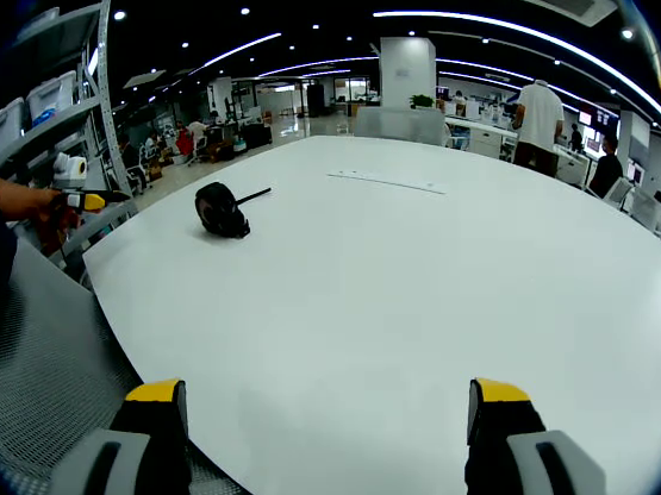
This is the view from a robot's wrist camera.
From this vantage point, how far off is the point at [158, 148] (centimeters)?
437.0 centimeters.
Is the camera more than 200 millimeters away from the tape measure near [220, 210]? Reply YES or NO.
YES
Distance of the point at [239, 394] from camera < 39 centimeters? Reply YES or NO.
YES
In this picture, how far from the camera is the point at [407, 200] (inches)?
19.2 inches, roughly.
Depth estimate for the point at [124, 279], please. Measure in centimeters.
Approximately 32.7 centimeters.
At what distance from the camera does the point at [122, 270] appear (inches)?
The depth is 13.7 inches.
